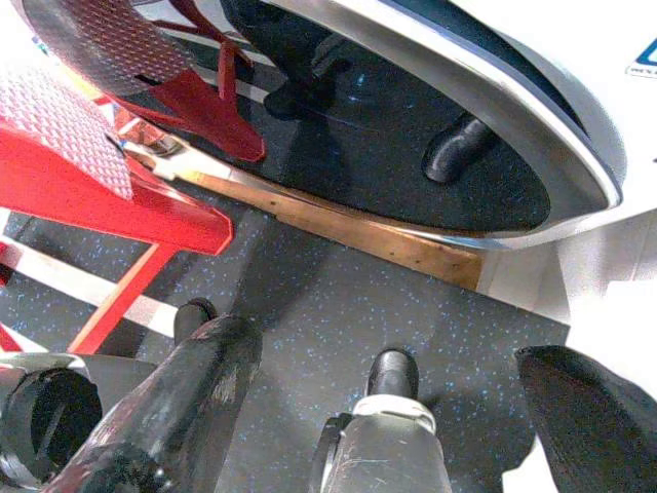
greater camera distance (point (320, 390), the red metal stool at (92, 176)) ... point (320, 390)
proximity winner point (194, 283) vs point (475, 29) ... point (475, 29)
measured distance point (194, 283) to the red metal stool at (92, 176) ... 33.3 cm
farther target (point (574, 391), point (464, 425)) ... point (464, 425)
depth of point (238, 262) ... 66.2 cm
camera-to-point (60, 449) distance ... 32.1 cm
